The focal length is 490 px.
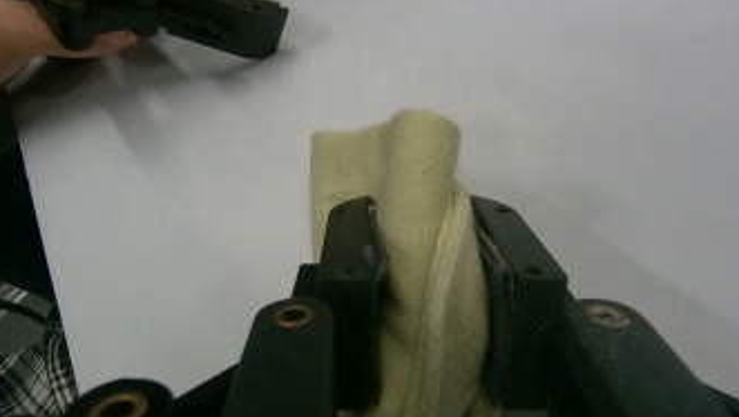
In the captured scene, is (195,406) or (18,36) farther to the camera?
(18,36)

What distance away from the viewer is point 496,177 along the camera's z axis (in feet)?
0.422

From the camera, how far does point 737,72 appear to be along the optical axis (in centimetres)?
11.6

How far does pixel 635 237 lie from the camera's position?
10.8 cm

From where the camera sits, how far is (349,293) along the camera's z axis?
7.5cm

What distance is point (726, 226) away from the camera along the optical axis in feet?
0.334

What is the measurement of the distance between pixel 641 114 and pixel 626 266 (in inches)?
1.61

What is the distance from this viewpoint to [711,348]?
3.67 inches

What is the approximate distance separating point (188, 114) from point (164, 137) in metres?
0.013

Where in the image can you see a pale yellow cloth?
(411,181)

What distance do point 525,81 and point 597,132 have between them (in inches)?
1.06

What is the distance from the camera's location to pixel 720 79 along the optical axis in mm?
117

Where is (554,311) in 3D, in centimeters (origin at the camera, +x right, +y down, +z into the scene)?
(2.9, 1.6, 7.5)

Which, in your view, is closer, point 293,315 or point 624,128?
point 293,315

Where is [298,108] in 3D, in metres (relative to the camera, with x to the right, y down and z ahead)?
(-0.025, -0.035, 0.170)

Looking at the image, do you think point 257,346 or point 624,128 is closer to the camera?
point 257,346

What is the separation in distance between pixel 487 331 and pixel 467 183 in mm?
56

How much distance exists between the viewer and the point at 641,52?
129 mm
